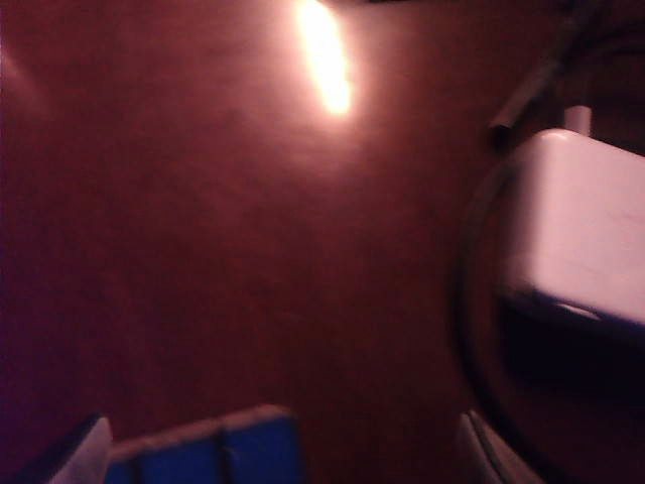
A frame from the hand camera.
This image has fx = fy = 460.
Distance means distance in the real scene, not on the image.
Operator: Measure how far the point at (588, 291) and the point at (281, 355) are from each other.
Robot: 4.8 inches.
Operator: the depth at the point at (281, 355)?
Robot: 6.9 inches.
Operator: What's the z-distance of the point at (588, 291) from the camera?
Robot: 7.0 inches.
